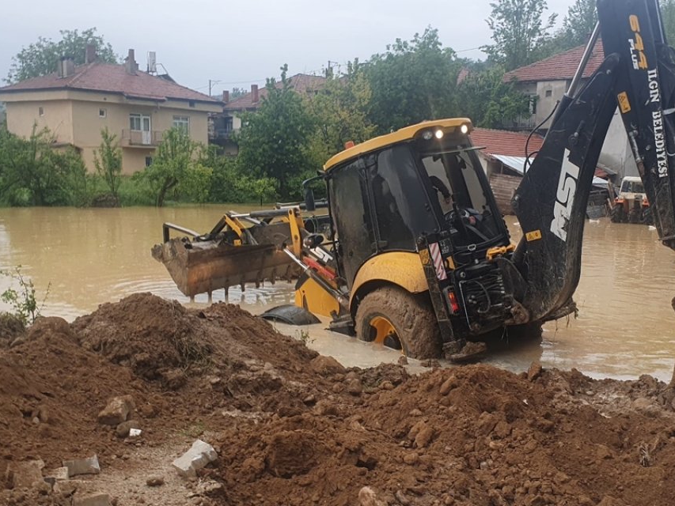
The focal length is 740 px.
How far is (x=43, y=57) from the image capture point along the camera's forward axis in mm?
62313

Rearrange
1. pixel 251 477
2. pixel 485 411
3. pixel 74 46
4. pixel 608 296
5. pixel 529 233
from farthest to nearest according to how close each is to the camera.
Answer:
pixel 74 46, pixel 608 296, pixel 529 233, pixel 485 411, pixel 251 477

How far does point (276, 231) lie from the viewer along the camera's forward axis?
1132cm

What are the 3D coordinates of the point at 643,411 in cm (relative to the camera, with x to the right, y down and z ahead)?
(215, 111, 515)

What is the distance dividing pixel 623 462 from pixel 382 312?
3668mm

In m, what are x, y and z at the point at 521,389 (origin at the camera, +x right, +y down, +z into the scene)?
(1.25, 0.93, 5.04)

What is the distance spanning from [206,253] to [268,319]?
5.85 ft

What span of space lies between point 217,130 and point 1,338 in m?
50.3

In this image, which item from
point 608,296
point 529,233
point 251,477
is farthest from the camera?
point 608,296

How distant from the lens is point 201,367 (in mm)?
5679

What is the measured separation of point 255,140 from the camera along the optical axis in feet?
112

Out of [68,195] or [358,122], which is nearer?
[68,195]

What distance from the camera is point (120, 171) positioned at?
3104cm

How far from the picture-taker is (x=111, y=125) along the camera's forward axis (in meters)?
40.8

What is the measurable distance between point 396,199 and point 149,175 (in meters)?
25.0

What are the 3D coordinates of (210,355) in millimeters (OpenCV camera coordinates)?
(-989, 802, 5865)

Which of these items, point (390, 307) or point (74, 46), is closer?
point (390, 307)

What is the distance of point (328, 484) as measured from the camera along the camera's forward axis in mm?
3731

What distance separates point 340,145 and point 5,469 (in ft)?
107

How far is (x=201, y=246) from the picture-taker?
11.0 metres

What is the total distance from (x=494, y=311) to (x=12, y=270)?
996cm

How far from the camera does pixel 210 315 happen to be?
6.99 m
